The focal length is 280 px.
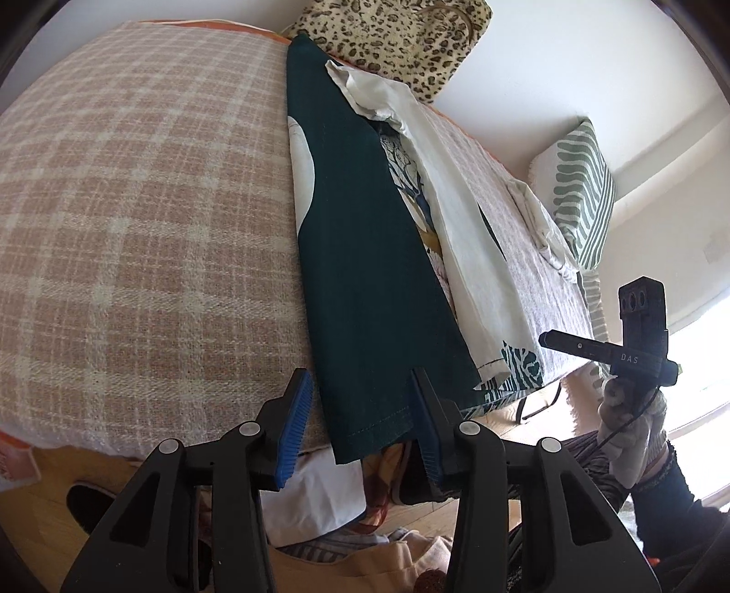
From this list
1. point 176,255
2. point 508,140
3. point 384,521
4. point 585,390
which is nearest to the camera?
point 176,255

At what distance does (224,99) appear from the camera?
183 millimetres

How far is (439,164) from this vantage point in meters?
0.337

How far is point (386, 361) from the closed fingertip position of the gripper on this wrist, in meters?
0.028

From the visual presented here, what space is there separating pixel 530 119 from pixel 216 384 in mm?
1041

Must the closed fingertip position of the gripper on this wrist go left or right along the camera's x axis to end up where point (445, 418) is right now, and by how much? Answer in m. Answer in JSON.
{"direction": "right", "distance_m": 0.028}

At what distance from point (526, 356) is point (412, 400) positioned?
20.2 cm

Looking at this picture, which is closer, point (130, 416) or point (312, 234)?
point (130, 416)

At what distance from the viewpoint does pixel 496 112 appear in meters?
0.633

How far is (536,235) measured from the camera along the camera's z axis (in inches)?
18.67

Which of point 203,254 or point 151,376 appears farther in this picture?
point 203,254

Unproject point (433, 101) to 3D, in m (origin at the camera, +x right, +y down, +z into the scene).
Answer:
(0.173, -0.471, 0.515)

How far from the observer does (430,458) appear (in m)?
0.074

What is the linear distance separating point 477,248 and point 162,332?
29.0 cm

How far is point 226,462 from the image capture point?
60 mm

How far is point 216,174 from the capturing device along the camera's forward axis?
14.9cm

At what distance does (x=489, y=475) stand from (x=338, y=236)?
6.01 inches

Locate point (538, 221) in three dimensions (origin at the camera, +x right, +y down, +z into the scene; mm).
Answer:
(367, -166, 473)

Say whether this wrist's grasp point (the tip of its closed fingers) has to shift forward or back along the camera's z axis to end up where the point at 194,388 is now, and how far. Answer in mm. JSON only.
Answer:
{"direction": "back", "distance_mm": 28}

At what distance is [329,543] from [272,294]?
43.3cm

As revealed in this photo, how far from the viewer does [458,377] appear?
17.6cm

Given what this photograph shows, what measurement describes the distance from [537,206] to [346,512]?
699 mm

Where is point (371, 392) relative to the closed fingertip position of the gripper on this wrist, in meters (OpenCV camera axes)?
(0.006, 0.011, 0.008)

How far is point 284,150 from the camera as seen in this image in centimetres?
19.1

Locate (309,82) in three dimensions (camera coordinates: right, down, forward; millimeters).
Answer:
(-61, -268, 261)

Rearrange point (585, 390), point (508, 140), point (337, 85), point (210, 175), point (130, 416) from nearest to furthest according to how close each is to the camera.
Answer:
1. point (130, 416)
2. point (210, 175)
3. point (337, 85)
4. point (585, 390)
5. point (508, 140)

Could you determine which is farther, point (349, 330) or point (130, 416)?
point (349, 330)
